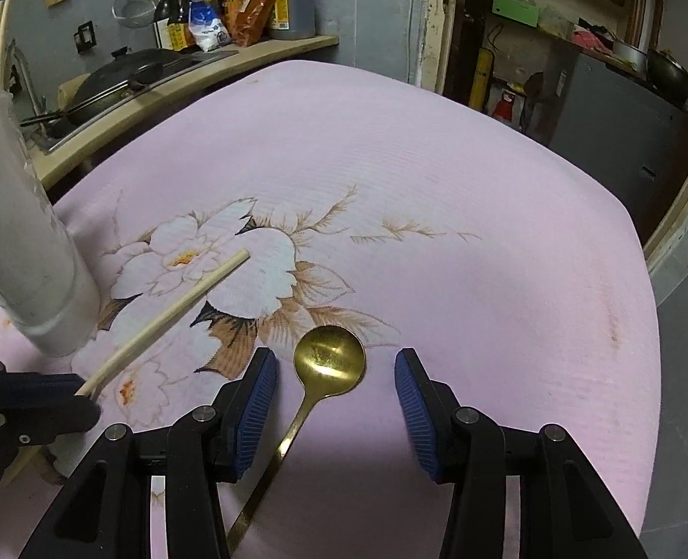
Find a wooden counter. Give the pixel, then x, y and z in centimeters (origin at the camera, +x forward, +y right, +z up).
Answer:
[183, 86], at (35.0, -23.7, 28.9)

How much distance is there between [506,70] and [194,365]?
76.71 inches

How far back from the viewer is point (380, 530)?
81 millimetres

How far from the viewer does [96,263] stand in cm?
14.8

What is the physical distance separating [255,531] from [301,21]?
79.8cm

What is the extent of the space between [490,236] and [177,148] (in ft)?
0.806

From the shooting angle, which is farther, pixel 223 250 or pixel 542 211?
pixel 542 211

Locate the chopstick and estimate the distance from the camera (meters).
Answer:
(174, 306), 0.129 meters

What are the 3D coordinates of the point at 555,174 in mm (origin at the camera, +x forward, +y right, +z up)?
(209, 182, 89)

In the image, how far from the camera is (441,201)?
0.578 ft

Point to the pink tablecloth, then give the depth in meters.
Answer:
(435,191), 0.181 meters

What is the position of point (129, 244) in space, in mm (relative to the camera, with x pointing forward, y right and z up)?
(157, -132, 22)

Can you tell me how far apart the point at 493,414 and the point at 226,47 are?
803mm

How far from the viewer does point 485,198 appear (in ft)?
0.590

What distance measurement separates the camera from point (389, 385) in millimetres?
115

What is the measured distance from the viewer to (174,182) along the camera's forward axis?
0.622 ft

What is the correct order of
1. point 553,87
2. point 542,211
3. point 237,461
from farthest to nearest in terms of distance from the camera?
point 553,87, point 542,211, point 237,461

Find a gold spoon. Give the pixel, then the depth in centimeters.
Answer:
(329, 359), 11.6 centimeters

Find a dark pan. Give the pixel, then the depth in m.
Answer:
(123,86), 0.342 m

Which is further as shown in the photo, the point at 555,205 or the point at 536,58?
the point at 536,58

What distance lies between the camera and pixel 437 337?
0.127 meters

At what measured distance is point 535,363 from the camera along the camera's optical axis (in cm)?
11.6

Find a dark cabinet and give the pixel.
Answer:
(610, 110)
